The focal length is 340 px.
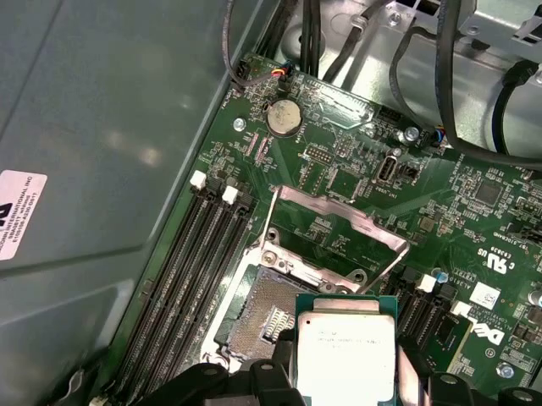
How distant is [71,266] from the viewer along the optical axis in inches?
5.56

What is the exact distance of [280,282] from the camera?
19.5 centimetres

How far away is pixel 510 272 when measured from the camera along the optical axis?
0.604 feet

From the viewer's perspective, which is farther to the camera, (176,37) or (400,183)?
(400,183)

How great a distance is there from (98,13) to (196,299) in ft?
0.510

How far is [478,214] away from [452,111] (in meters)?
0.067

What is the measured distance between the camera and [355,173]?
0.639ft

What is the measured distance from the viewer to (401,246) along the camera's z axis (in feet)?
0.458

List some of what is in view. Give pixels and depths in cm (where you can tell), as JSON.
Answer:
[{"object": "cpu cover", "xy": [343, 218]}, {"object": "green motherboard", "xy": [338, 161], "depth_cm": 19.6}, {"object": "coin battery", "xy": [284, 116], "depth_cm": 19.5}]

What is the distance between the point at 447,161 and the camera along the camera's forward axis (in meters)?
0.189

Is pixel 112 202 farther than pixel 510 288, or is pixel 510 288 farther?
pixel 510 288

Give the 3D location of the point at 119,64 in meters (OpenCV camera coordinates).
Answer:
(-0.051, -0.050, 0.114)

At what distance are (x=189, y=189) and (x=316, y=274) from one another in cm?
9.1

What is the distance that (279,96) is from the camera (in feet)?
0.656

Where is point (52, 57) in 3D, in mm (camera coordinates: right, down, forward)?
(-58, -41, 88)

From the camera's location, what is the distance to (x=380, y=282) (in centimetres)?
19.1

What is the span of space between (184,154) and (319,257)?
99 mm
